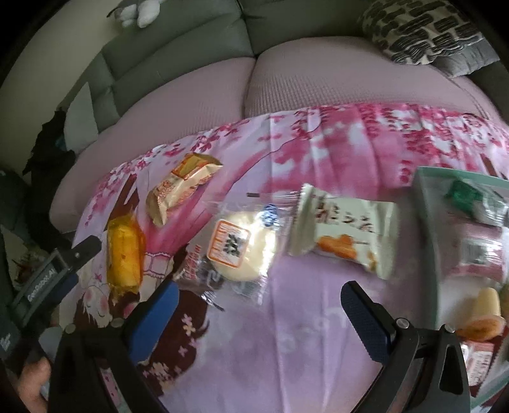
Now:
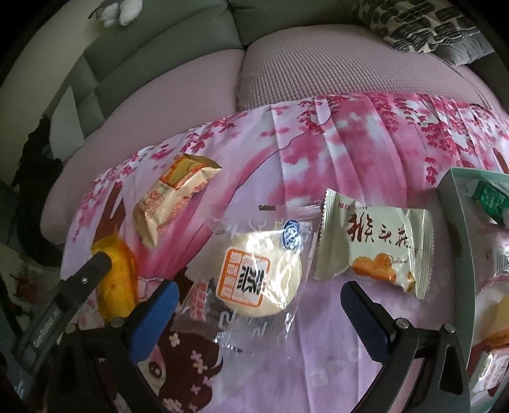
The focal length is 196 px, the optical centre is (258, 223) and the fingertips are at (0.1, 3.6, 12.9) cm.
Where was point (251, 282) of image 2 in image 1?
[234, 246]
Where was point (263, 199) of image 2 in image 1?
[254, 191]
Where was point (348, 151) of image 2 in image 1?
[329, 154]
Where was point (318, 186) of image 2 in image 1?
[299, 182]
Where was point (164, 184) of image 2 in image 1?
[175, 176]
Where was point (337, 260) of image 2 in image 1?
[307, 239]
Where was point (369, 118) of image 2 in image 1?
[352, 126]
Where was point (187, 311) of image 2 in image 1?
[183, 273]
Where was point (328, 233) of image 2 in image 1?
[302, 218]
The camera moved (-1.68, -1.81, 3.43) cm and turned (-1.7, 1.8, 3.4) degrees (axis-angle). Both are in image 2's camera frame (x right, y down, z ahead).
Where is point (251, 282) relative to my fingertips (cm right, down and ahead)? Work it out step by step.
Match in image 1: (234, 246)
Lens distortion: small
Without the rotation = (234, 246) rotated by (1.7, -1.8, -3.4) degrees = (229, 242)
Disparity in y = 242 - 282 = -40 px
Pixels from centre = 242 - 223 = 19 px
Depth = (focal length × move down - pixels from centre × move ahead) / disparity = (196 × (-1.81) - 19 × 3.43) / (-40) = (-354.76 - 65.17) / (-40) = -419.93 / (-40) = 10.5 cm
Right of the camera = (x - centre x) × depth / focal length = (251 - 258) × 10.5 / 196 = -0.4 cm
Down from the camera = (y - centre y) × depth / focal length = (282 - 223) × 10.5 / 196 = 3.2 cm
Offset = (right, down, depth) - fingertips = (-0.4, 3.2, 10.5) - (0.1, 3.6, 12.9) = (-0.5, -0.4, -2.4) cm
Is that point where the fingertips would close? maybe
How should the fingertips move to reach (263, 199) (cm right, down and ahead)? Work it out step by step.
Match in image 1: (254, 191)
Lens distortion: small
Without the rotation = (254, 191) rotated by (1.7, -1.8, -3.4) degrees = (246, 185)
Disparity in x = 246 - 263 = -17 px
Pixels from centre = 246 - 258 = -12 px
Depth = (focal length × move right - pixels from centre × move ahead) / disparity = (196 × (-1.68) - (-12) × 3.43) / (-17) = (-329.28 - (-41.16)) / (-17) = -288.12 / (-17) = 16.9 cm
Right of the camera = (x - centre x) × depth / focal length = (263 - 258) × 16.9 / 196 = 0.4 cm
Down from the camera = (y - centre y) × depth / focal length = (199 - 223) × 16.9 / 196 = -2.1 cm
Offset = (right, down, depth) - fingertips = (0.4, -2.1, 16.9) - (0.1, 3.6, 12.9) = (0.3, -5.7, 4.0) cm
Is that point where the fingertips would close? no
